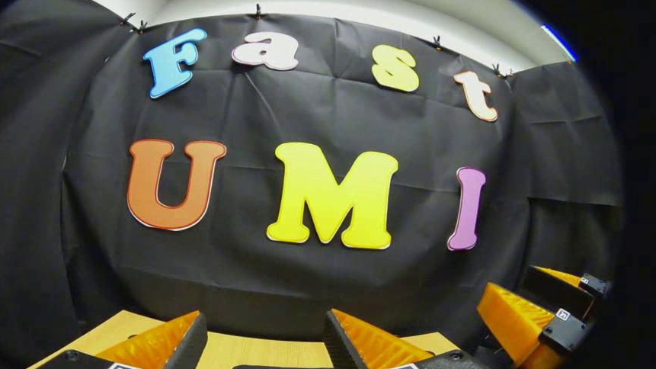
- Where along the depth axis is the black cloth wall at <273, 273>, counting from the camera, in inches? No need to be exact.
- 23 inches.
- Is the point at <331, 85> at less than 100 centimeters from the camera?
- Yes.
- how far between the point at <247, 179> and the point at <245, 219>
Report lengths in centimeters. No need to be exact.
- 12 centimeters.
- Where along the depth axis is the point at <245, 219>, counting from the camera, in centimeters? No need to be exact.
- 60 centimeters.
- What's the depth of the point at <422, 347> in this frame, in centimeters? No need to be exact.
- 56 centimeters.
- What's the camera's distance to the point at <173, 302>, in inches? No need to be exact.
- 20 inches.
